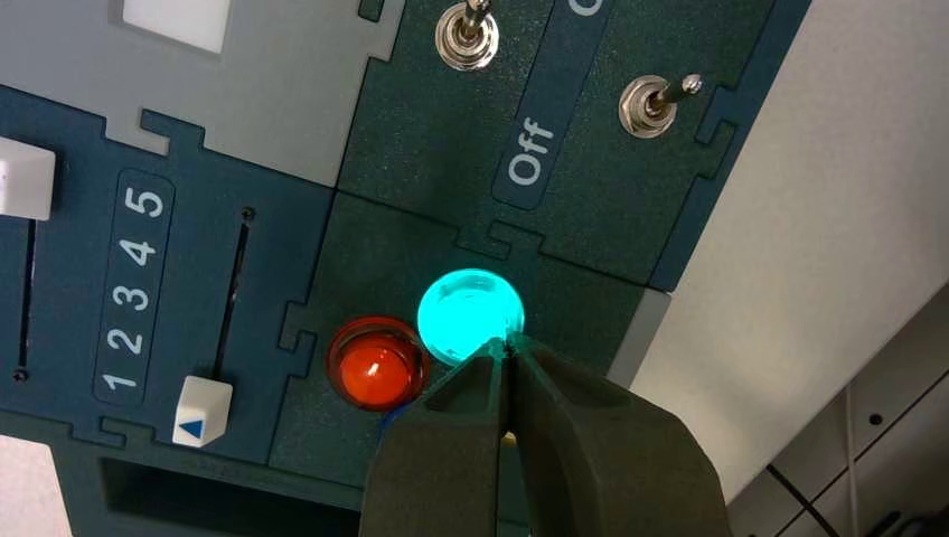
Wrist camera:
- the red button located at [376, 365] camera range: 5.7 inches
- the slider handle located at [204, 411] measured width: 0.6 inches
- camera-to-lit green button located at [469, 314] distance: 5.7 inches
- range the red button located at [376, 365] to the lit green button located at [469, 314]: 1.3 inches
